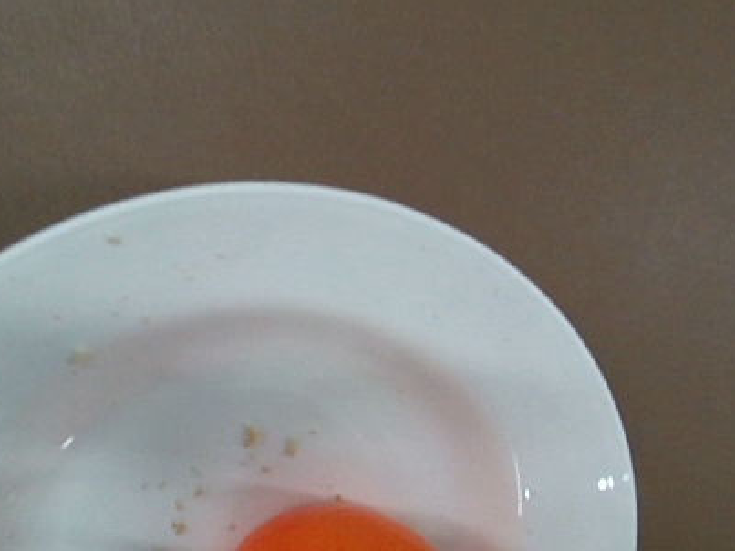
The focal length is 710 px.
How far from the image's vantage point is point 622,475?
21.4cm

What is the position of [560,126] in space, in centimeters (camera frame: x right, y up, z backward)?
(5.9, 4.5, -22.4)

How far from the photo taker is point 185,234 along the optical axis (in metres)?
0.17

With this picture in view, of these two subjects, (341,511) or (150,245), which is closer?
(150,245)

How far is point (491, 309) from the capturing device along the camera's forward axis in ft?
0.63

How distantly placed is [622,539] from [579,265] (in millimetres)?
89

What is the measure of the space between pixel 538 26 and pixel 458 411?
11.6 cm

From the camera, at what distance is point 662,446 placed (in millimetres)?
253

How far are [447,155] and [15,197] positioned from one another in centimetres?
11.9

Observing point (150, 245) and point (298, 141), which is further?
point (298, 141)

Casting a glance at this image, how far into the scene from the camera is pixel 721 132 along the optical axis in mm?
244

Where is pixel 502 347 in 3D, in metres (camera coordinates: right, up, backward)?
(0.037, -0.020, -0.197)

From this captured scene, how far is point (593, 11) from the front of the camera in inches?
8.78

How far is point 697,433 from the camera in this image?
10.13 inches

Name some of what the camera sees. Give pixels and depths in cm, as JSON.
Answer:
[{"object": "crumb-flecked plate", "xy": [119, 389], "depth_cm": 18.0}]

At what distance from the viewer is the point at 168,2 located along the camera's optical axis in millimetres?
185

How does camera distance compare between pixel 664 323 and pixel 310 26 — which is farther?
pixel 664 323

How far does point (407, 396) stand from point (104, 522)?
0.09 meters
